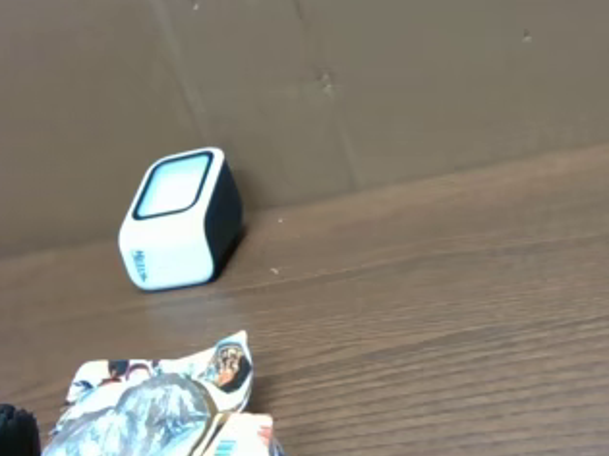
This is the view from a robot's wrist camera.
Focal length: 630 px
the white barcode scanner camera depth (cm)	56
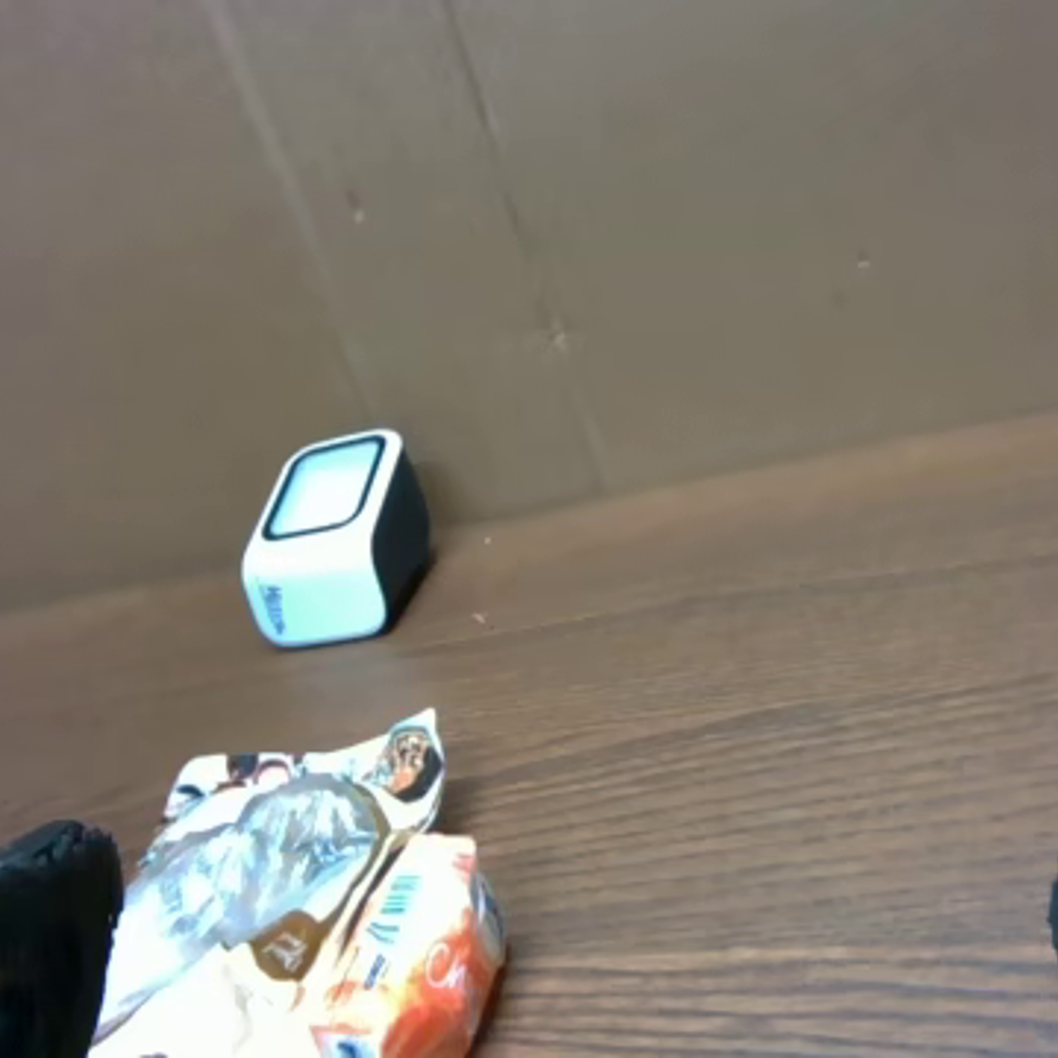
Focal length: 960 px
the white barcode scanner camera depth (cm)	56
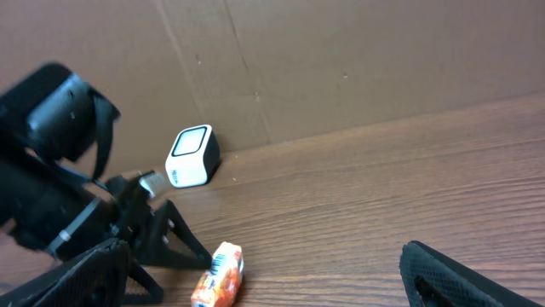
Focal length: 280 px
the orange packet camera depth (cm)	27
